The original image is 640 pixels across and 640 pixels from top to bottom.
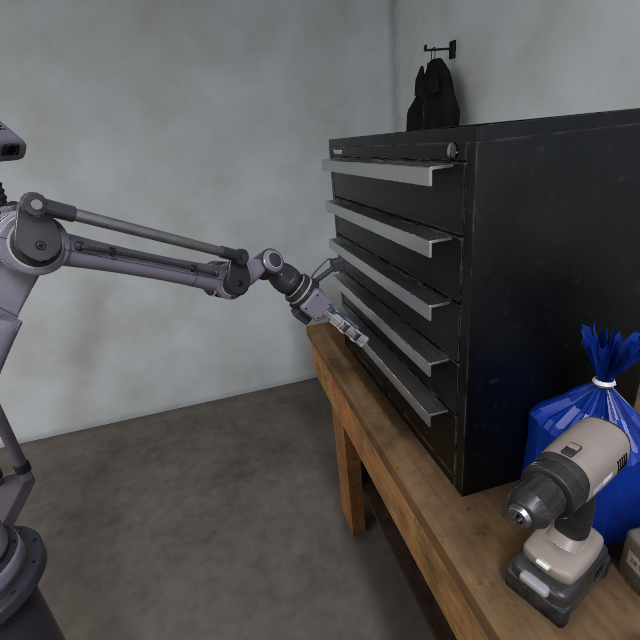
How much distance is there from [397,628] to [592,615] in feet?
3.112

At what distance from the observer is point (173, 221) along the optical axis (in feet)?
6.993

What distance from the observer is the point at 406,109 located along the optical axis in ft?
6.927

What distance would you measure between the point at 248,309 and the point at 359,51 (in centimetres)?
141.6

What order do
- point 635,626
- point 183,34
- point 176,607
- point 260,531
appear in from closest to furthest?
point 635,626
point 176,607
point 260,531
point 183,34

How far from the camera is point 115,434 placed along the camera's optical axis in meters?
2.321

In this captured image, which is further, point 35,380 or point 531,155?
point 35,380

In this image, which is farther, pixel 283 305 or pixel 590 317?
pixel 283 305

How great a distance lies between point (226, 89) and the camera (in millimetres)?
1988

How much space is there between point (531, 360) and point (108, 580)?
5.349ft

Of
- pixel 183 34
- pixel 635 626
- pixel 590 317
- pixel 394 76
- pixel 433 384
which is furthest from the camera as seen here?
pixel 394 76

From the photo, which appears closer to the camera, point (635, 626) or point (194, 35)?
point (635, 626)

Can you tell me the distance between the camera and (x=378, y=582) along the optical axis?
1414 millimetres

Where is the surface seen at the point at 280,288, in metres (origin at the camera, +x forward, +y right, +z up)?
(0.802, -0.074, 0.059)

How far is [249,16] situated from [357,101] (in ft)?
2.019

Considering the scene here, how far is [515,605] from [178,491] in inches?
64.91

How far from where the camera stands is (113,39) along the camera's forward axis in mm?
1814

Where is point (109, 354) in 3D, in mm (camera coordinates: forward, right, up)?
(2284, -1125, -184)

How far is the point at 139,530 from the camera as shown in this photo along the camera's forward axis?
170.7 cm

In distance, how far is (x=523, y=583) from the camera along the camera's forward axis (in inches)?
21.17

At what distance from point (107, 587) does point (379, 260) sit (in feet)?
4.928

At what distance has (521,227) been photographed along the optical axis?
548mm

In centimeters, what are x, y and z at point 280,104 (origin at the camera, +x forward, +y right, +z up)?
(206.9, -19.1, 104.3)
